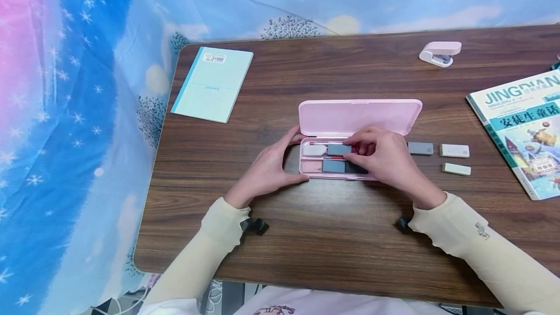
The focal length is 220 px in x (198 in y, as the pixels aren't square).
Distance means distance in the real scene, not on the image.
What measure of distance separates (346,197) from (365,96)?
0.245m

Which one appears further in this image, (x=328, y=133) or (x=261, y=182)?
(x=328, y=133)

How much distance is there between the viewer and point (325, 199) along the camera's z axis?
0.424 m

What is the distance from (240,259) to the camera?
0.416 meters

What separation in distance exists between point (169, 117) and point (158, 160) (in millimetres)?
115

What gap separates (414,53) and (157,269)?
28.98 inches

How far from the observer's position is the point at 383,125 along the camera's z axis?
39.8 centimetres

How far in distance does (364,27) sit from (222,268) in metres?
0.646

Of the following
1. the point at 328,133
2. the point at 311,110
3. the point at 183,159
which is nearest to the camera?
the point at 311,110

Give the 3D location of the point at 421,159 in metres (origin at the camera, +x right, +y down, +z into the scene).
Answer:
(0.269, 0.001, 0.428)

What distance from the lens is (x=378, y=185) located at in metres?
0.421

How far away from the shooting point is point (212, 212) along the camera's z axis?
357 mm

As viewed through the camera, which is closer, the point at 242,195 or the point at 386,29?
the point at 242,195

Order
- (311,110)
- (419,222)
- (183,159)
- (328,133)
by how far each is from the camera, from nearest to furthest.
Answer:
1. (419,222)
2. (311,110)
3. (328,133)
4. (183,159)

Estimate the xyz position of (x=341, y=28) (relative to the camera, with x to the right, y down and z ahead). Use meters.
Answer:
(0.132, -0.335, 0.504)

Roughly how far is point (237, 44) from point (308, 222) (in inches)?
19.72

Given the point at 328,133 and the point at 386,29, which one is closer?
the point at 328,133

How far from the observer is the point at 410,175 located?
326mm

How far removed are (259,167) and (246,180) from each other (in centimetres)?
3.2

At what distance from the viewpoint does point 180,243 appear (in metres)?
0.440

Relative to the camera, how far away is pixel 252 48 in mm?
544

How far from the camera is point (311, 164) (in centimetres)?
43.3

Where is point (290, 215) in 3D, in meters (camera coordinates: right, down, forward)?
(0.013, 0.122, 0.426)
